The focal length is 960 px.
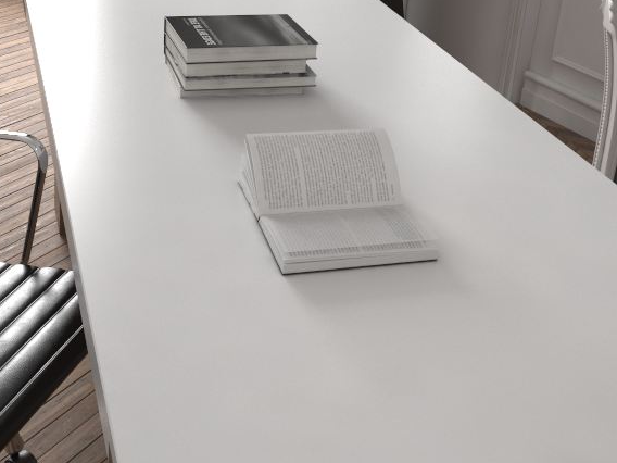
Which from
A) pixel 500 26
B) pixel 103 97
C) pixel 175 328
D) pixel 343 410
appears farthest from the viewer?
pixel 500 26

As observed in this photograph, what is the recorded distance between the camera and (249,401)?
1.07m

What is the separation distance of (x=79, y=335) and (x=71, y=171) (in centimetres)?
25

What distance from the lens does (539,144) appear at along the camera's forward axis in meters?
1.75

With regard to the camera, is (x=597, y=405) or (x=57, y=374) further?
(x=57, y=374)

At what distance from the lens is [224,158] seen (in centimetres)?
160

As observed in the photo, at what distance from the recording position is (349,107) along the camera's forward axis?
1837 millimetres

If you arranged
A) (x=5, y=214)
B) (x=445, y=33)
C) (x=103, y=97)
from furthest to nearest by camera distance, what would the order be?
(x=445, y=33) > (x=5, y=214) > (x=103, y=97)

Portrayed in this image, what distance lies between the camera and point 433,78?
202 cm

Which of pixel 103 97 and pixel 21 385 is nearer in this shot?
pixel 21 385

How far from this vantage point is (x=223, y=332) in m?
1.18

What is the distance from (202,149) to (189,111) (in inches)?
6.4

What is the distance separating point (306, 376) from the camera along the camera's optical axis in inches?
44.0

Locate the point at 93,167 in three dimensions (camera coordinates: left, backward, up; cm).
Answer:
(33, -153, 10)

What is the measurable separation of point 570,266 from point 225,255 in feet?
1.61

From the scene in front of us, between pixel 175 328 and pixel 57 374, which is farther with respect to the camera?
pixel 57 374

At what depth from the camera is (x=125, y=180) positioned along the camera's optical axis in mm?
1499

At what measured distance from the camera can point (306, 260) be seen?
1297mm

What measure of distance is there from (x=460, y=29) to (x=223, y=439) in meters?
3.43

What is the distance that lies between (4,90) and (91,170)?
7.76ft

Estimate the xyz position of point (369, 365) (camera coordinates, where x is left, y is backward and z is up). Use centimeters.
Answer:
(-7, -114, -15)

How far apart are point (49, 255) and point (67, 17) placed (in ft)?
2.57

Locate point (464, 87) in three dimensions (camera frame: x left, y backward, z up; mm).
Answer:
(-327, -1986, 301)
